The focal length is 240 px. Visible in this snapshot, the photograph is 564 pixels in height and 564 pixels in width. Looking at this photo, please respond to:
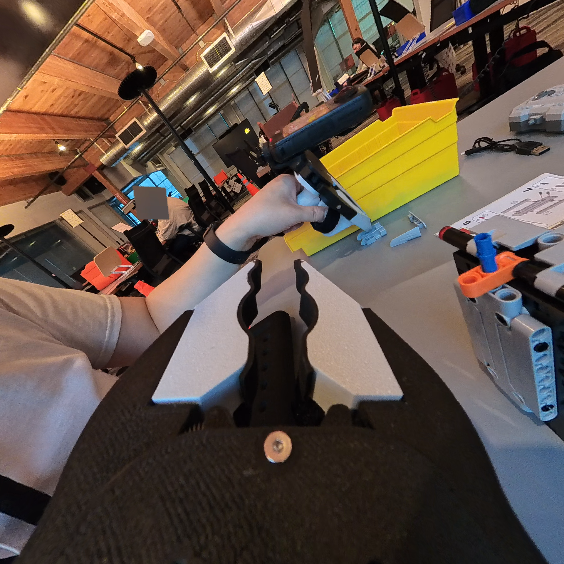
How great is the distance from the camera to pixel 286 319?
31.4 cm

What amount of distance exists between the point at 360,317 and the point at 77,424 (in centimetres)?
30.7

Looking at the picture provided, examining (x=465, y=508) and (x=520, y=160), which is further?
(x=520, y=160)

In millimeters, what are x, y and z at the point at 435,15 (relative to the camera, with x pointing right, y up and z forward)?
(2073, 3603, 3202)

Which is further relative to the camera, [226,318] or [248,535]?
[226,318]

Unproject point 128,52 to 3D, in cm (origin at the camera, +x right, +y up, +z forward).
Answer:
(-285.7, 427.0, 439.6)

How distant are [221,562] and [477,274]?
115 millimetres

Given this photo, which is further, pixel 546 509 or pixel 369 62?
pixel 369 62

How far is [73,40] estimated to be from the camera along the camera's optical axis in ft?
11.258

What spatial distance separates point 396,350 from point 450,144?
0.389 m

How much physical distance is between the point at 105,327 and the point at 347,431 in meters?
0.424

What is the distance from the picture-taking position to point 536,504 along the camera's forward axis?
115mm

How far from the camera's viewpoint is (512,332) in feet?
0.314

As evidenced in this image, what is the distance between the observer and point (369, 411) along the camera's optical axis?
0.060m

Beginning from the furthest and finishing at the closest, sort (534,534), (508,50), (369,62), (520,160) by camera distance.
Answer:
1. (369,62)
2. (508,50)
3. (520,160)
4. (534,534)

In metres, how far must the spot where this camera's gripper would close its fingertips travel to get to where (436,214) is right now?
0.281

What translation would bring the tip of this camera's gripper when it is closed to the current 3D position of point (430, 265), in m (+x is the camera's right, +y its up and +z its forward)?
(0.166, 0.006, 0.110)

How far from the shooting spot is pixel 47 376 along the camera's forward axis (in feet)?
0.799

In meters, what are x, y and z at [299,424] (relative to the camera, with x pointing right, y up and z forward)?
(0.015, -0.119, 0.198)

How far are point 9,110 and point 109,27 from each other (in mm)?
2050

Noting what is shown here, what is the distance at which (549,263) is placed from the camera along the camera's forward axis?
0.083m

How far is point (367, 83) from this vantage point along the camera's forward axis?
137.05 inches

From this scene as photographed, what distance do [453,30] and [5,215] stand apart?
25.165ft

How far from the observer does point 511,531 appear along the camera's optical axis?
0.042 metres

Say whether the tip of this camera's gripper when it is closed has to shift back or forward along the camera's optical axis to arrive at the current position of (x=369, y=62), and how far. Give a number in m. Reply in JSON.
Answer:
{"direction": "forward", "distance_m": 3.406}

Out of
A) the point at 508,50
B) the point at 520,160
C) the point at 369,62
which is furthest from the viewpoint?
the point at 369,62

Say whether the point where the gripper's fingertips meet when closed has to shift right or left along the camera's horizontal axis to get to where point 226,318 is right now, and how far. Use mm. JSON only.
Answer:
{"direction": "left", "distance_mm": 19}
